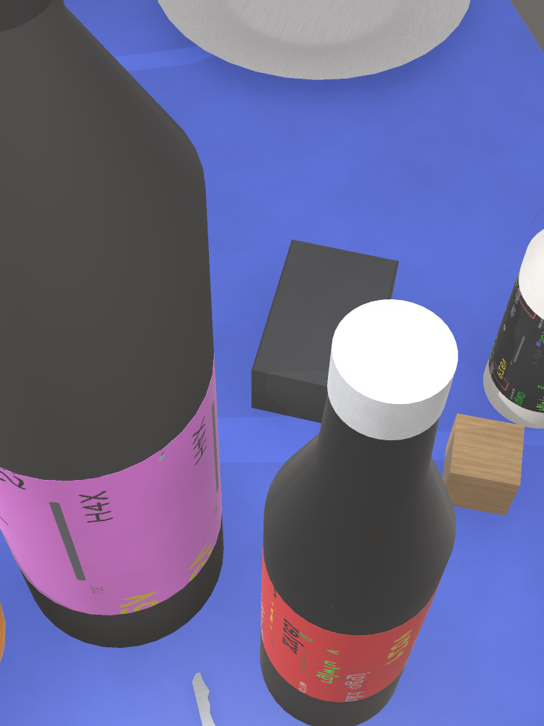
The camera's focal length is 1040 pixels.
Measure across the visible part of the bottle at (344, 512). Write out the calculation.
True size: about 5.8 cm
Edge pixels: (264, 510), (454, 515)
Size in pixels = sqrt((454 - 264)^2 + (515 - 510)^2) = 190 px
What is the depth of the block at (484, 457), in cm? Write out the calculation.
True size: about 4.2 cm
Edge pixels: (475, 509), (491, 420)
Size in pixels = sqrt((491 - 475)^2 + (509 - 420)^2) = 90 px
Distance from the camera = focal length * true size / size in pixels = 1040 * 4.2 / 90 = 48.5 cm
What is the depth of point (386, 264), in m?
0.511
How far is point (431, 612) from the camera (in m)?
0.451
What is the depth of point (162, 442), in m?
0.314
